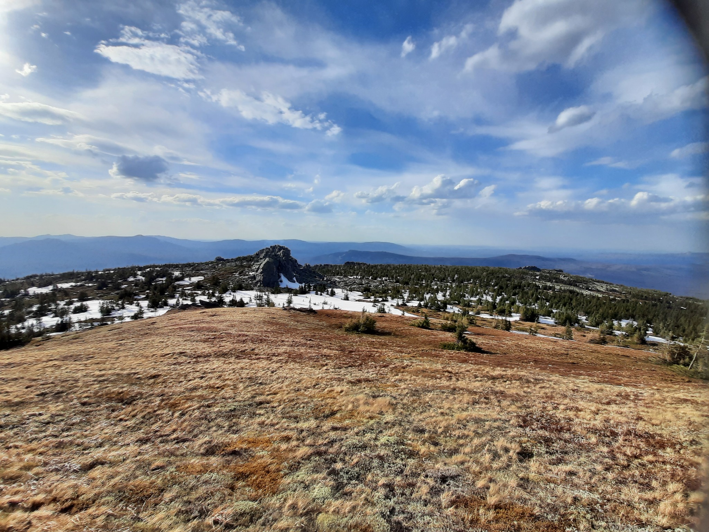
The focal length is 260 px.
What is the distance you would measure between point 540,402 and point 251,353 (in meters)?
16.4

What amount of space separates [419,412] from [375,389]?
2633 mm

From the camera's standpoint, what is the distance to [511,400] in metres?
11.5

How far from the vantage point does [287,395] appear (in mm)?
11297

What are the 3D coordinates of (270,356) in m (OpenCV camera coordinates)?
(-5.55, 5.96, 17.20)

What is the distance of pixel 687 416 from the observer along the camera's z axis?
9586 mm

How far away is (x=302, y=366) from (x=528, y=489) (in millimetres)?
11579

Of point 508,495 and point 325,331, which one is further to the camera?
point 325,331

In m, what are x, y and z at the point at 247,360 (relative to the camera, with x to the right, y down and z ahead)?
(-6.63, 5.85, 16.16)

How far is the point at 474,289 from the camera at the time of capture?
71688mm

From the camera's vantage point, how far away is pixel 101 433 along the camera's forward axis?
27.9 ft

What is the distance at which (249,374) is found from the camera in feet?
45.0

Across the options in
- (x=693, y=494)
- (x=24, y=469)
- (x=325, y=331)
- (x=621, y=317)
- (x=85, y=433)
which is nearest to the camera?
(x=693, y=494)

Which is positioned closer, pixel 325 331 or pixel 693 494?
pixel 693 494

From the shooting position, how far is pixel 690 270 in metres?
3.91

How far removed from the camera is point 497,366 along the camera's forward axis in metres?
17.3

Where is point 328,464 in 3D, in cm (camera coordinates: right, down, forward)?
(-68, 526, 691)

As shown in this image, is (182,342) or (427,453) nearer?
(427,453)

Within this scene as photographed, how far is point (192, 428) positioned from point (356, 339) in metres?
16.5

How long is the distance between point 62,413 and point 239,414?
663 centimetres

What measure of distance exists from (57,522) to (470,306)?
60.8 m

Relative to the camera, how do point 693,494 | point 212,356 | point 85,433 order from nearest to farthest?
point 693,494, point 85,433, point 212,356

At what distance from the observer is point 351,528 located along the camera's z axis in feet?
16.5
